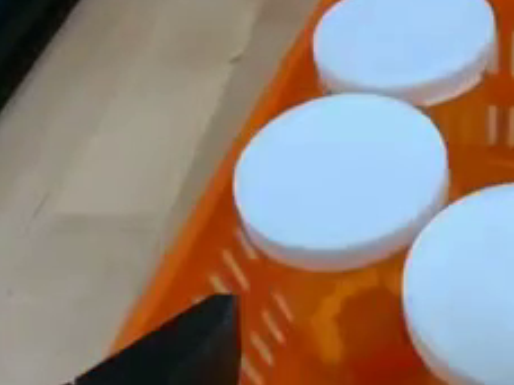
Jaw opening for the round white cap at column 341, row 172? ~5 centimeters
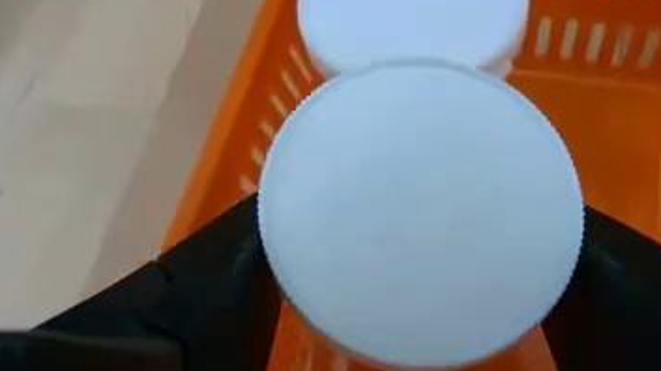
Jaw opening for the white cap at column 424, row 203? ~4 centimeters
